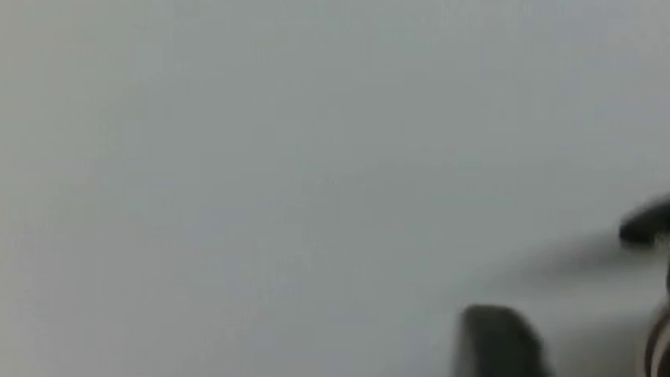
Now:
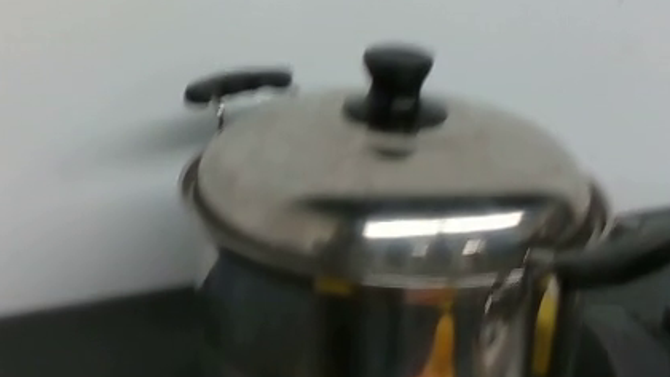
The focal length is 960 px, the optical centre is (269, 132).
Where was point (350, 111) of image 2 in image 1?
out of view
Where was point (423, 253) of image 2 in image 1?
out of view
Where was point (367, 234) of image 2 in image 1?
out of view
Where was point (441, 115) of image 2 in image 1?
out of view
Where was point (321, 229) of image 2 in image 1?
out of view
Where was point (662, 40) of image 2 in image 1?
out of view
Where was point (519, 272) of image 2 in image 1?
out of view
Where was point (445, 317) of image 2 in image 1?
out of view
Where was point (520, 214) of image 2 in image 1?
out of view
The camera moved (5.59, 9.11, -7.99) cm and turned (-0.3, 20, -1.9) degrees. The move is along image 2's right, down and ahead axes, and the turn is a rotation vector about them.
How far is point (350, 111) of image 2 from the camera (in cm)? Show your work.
Same point in image 1: out of view, so can't triangulate
Estimated depth ≈ 54.0 cm
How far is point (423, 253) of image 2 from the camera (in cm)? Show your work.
Same point in image 1: out of view, so can't triangulate
Estimated depth ≈ 44.0 cm
